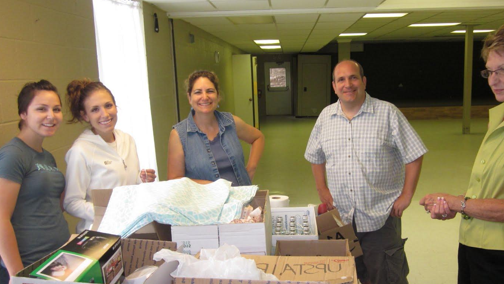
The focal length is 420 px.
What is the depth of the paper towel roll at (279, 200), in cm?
248.4
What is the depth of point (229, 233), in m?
1.390
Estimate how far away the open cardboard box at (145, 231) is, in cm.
149.9
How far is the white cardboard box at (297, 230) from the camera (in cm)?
182.8
